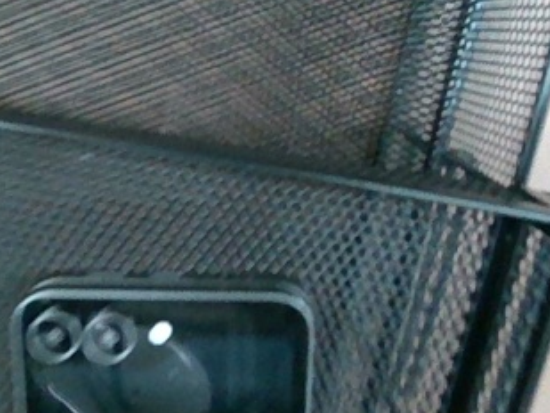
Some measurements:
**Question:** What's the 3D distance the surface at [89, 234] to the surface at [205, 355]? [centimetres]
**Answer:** 4.7 cm

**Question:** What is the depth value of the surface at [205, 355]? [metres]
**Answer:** 0.165 m

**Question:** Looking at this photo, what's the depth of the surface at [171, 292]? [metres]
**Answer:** 0.162 m

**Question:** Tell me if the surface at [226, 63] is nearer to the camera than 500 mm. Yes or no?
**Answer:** yes

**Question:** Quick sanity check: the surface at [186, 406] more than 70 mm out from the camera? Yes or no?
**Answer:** yes

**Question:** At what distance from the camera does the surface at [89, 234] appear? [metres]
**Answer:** 0.182 m

